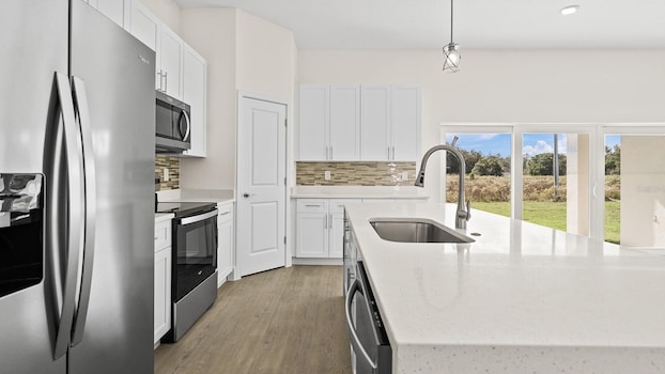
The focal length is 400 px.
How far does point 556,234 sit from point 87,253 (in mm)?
1593

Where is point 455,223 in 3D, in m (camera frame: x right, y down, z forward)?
(0.55, 0.17, 1.78)

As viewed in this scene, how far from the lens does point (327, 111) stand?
4.94 meters

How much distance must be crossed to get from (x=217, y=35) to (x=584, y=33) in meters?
4.17

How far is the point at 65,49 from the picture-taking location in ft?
3.62

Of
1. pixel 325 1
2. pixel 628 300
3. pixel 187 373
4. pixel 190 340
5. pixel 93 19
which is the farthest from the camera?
pixel 325 1

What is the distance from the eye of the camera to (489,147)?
5.37m

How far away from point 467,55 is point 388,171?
6.10 feet

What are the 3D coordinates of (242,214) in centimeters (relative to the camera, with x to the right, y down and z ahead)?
(-93, 28, 406)

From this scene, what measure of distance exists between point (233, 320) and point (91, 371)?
1.72 meters

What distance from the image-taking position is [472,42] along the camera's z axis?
497 centimetres

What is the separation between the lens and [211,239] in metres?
3.09

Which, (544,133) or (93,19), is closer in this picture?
(93,19)

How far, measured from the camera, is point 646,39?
4.84 metres

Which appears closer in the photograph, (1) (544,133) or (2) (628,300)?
(2) (628,300)

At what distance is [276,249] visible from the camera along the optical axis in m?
4.45

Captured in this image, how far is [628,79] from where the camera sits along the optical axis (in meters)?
5.20

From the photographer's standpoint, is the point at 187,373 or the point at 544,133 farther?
the point at 544,133

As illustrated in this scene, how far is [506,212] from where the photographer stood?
17.6ft

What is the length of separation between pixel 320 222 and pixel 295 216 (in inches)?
11.8

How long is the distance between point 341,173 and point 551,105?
289 cm

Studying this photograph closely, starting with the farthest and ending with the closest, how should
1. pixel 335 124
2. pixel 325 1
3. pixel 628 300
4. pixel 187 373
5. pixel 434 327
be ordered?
pixel 335 124, pixel 325 1, pixel 187 373, pixel 628 300, pixel 434 327

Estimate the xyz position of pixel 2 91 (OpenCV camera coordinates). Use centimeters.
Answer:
(-75, -22, 90)
